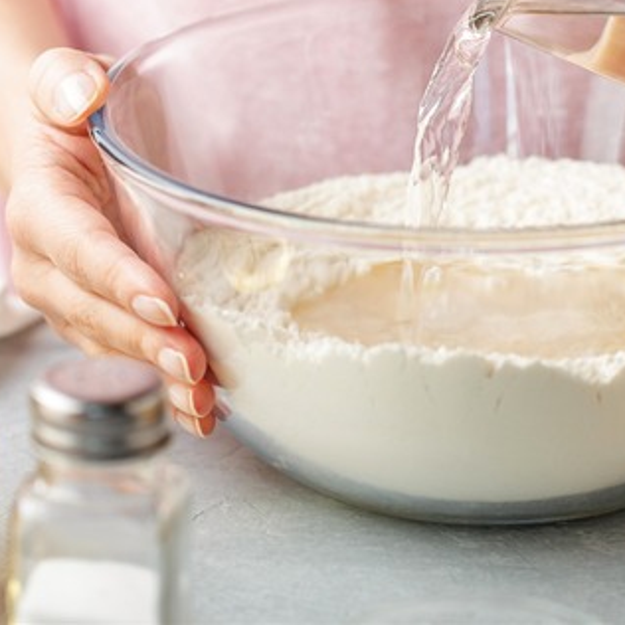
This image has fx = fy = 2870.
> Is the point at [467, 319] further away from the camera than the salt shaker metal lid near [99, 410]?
Yep
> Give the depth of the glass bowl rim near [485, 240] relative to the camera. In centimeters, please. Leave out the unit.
86.4
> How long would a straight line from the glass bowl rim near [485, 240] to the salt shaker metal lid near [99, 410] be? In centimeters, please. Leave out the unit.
14.8
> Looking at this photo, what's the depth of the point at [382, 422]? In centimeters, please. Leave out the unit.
90.5
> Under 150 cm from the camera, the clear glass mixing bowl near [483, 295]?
Yep
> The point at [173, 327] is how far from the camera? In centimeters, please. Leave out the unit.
93.5
